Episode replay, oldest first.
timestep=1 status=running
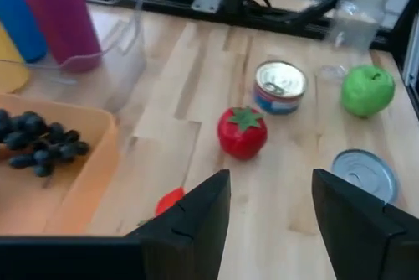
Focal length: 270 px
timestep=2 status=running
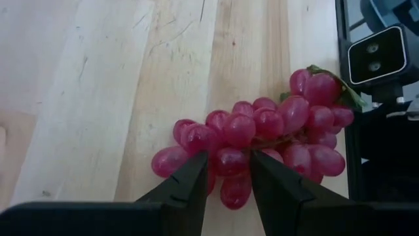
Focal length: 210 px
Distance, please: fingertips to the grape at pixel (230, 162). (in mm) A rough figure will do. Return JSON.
{"answer_mm": 5}
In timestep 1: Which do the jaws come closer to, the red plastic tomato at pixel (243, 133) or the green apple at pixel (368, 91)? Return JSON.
{"answer": "red plastic tomato"}
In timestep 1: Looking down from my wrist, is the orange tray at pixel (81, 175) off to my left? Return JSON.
{"answer": true}
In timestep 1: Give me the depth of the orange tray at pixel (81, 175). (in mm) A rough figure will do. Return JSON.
{"answer_mm": 256}
